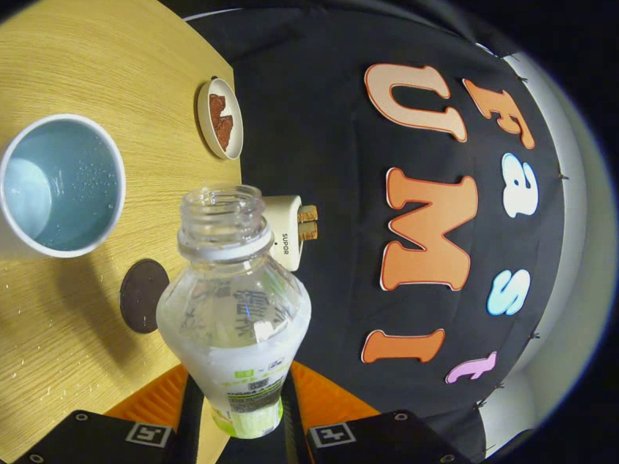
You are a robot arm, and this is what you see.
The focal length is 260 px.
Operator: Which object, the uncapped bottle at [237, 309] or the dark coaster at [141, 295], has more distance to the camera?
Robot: the dark coaster
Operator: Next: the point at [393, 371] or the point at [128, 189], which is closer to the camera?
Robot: the point at [128, 189]
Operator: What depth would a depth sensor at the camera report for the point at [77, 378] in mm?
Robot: approx. 117 mm
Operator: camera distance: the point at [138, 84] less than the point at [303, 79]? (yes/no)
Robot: yes
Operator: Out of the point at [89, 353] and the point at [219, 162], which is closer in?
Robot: the point at [89, 353]
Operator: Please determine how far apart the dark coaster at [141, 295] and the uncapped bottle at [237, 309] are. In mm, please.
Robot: approx. 254 mm
